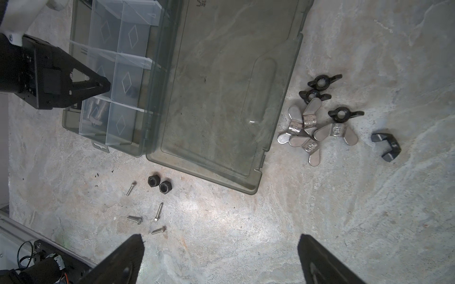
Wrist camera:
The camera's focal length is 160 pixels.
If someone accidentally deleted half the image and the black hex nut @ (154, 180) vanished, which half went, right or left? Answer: left
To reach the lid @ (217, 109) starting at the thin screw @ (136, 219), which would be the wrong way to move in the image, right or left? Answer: left
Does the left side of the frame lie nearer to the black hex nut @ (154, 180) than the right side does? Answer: yes
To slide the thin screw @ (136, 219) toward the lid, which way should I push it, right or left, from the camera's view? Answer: right
